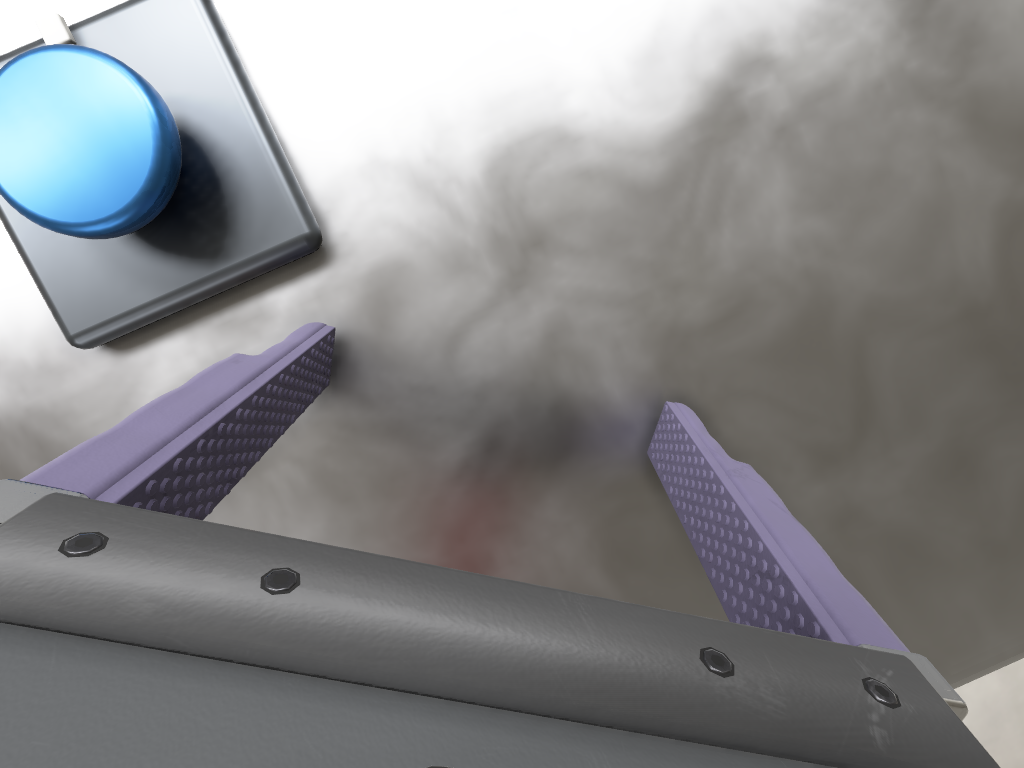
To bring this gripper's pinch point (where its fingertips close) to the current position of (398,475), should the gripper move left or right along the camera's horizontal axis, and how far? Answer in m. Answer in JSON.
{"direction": "left", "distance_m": 0.040}

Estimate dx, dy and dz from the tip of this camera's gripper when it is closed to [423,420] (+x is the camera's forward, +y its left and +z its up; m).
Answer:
(0.003, 0.030, -0.011)

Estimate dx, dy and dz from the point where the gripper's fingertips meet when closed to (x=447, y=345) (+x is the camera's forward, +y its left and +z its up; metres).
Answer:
(0.000, 0.020, 0.018)

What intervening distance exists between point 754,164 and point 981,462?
0.523 ft

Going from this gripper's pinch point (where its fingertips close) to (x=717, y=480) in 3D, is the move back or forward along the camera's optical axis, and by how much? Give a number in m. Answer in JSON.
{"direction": "back", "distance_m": 0.054}

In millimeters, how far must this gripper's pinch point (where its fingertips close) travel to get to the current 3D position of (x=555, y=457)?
36

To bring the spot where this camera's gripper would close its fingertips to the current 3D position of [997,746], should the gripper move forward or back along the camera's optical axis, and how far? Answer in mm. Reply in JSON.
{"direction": "forward", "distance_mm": 1020}

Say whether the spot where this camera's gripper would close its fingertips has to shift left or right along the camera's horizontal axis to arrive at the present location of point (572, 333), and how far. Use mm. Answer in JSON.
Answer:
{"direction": "right", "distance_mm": 29}

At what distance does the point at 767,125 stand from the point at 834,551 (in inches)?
6.96

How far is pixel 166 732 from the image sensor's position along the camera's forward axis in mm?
48

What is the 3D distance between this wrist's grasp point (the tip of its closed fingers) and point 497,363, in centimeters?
1.2

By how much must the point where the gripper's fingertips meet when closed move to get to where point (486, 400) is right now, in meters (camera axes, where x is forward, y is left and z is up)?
(0.003, 0.005, -0.003)

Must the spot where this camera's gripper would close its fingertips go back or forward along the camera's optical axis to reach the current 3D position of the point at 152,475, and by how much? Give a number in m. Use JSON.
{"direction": "back", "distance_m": 0.110}

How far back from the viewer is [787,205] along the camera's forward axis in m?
0.210

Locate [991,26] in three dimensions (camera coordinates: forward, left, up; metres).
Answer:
(0.207, -0.186, 0.139)

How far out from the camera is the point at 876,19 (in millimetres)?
204

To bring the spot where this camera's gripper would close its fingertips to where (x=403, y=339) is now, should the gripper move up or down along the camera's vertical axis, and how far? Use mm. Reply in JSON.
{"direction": "up", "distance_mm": 21}

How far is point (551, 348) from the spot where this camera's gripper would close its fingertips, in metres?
0.027

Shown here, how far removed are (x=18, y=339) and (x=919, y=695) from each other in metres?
0.279

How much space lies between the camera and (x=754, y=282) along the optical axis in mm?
212
